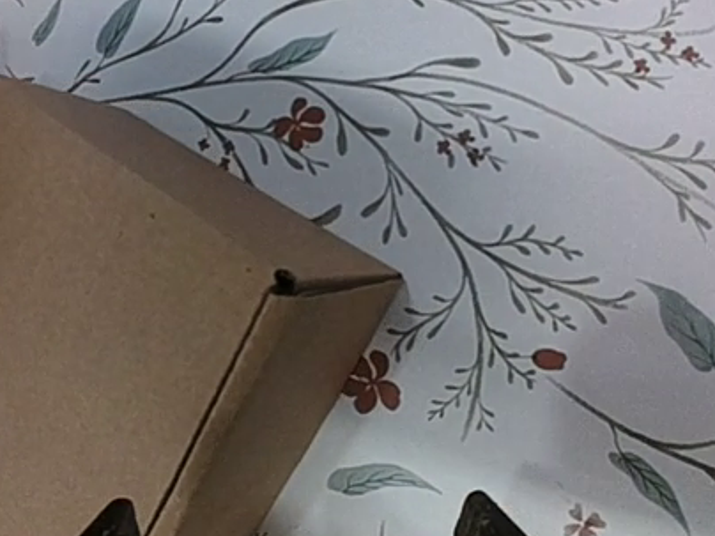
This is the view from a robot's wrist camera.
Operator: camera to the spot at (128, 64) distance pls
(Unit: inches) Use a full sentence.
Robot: By my estimate, the spot at (128, 64) is 7.6 inches from the camera.
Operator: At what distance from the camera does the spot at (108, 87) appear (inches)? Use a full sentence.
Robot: Looking through the camera, the spot at (108, 87) is about 7.7 inches away.
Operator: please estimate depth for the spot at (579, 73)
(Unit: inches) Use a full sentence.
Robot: The camera sees the spot at (579, 73) at a depth of 5.4 inches.
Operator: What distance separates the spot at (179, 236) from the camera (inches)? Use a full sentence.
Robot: The estimated depth of the spot at (179, 236) from the camera is 4.4 inches.
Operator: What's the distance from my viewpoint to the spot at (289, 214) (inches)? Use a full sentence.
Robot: The camera's distance to the spot at (289, 214) comes out to 6.3 inches.
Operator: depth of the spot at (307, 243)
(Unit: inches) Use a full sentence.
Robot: Relative to the camera, the spot at (307, 243) sits at a depth of 5.4 inches.
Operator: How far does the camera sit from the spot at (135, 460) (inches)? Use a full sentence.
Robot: The spot at (135, 460) has a depth from the camera of 4.6 inches.
